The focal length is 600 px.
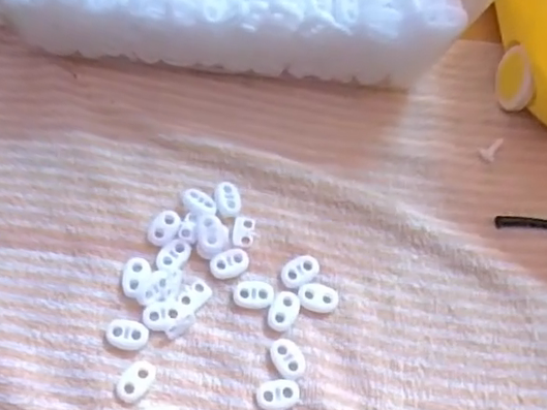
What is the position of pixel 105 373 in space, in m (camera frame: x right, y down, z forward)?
(-0.088, 0.089, 0.313)

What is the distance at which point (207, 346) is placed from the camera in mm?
326

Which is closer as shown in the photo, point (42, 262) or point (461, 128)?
point (42, 262)

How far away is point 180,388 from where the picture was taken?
0.32m

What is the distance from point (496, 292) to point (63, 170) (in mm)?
265

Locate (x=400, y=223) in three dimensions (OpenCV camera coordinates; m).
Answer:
(0.075, 0.011, 0.363)

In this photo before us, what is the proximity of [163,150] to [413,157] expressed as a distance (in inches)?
6.15

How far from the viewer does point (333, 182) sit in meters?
0.37

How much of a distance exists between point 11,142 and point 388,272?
0.791ft

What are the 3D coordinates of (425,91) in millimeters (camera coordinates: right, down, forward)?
(101, -76, 411)

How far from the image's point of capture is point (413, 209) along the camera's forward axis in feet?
1.21

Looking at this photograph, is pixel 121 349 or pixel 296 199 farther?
pixel 296 199

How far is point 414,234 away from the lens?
0.36 metres

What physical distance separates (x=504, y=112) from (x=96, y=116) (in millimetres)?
263

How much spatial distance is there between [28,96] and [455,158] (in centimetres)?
27.3

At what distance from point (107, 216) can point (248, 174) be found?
0.09m

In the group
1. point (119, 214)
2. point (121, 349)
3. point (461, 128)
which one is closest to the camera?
point (121, 349)

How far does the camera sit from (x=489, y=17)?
432mm

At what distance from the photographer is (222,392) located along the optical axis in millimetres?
318

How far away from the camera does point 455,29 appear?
1.106ft

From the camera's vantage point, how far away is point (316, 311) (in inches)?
13.36

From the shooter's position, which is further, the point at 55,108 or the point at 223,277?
the point at 55,108

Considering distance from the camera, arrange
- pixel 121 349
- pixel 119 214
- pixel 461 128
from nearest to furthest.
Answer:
pixel 121 349, pixel 119 214, pixel 461 128
